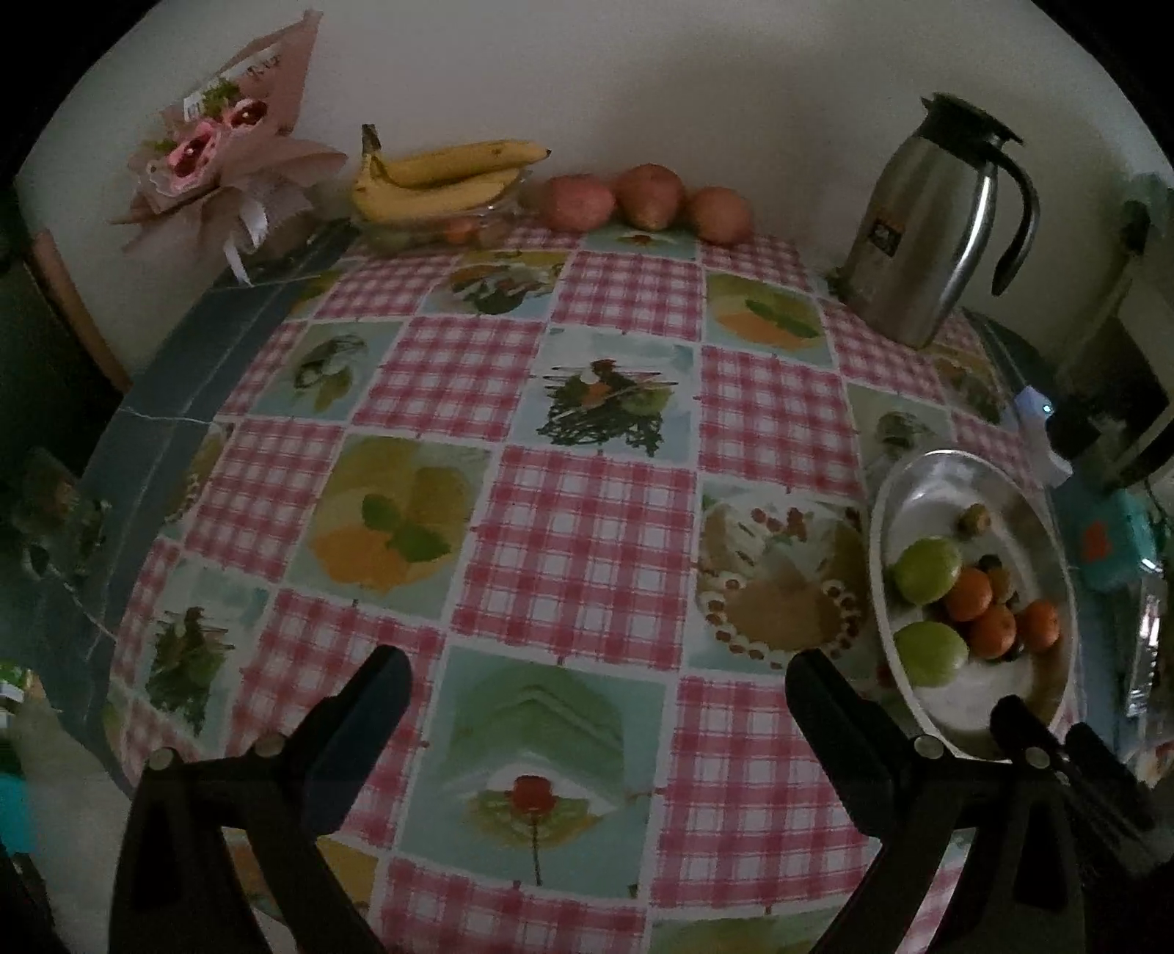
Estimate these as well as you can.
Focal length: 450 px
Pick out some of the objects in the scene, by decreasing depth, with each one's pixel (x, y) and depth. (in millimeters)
- red apple: [651, 197], 387 mm
- red apple: [717, 215], 384 mm
- clear plastic fruit container: [486, 226], 381 mm
- yellow banana: [450, 164], 351 mm
- yellow banana: [376, 197], 342 mm
- small brown nut: [975, 520], 247 mm
- green fruit: [925, 572], 209 mm
- small orange fruit: [971, 594], 206 mm
- green fruit: [931, 653], 189 mm

